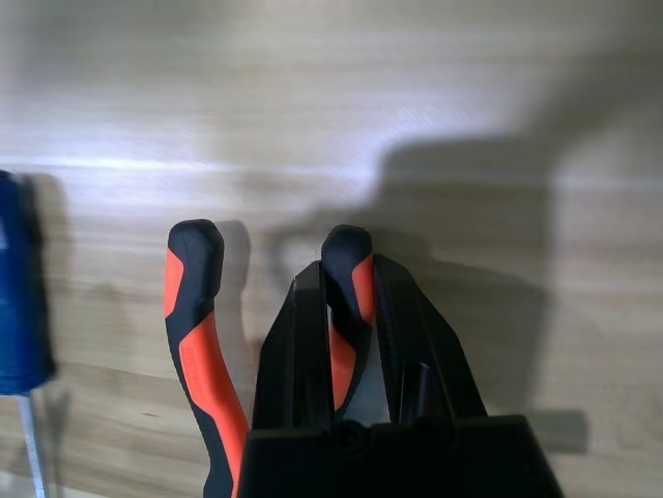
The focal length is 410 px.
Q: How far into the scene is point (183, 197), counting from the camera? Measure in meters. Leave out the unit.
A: 0.16
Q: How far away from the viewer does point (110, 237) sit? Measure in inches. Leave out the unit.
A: 7
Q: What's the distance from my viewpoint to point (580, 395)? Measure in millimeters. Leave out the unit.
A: 139
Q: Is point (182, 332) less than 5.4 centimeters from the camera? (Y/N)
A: N
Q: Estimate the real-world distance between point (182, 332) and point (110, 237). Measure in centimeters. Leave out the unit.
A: 7
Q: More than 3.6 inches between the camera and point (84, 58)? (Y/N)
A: Y
